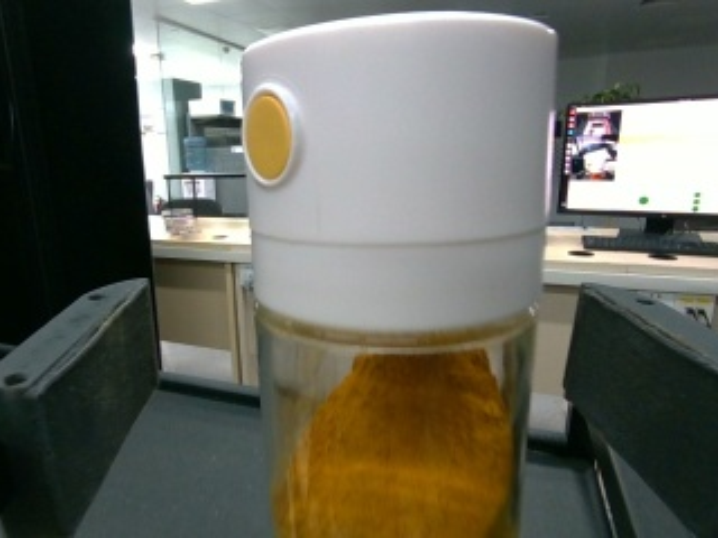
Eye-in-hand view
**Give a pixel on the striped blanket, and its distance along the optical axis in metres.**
I don't see a striped blanket.

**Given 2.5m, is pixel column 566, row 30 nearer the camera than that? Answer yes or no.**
no

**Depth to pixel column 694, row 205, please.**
1.50m

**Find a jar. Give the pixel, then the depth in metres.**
column 400, row 279, 0.07m

